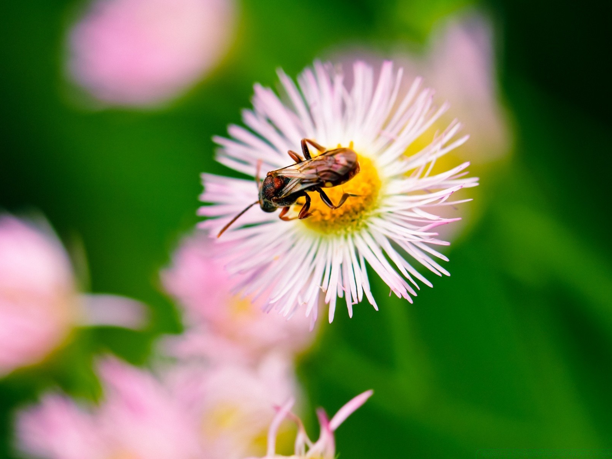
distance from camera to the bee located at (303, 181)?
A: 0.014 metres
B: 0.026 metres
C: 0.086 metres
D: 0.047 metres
C
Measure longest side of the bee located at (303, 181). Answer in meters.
0.012 metres
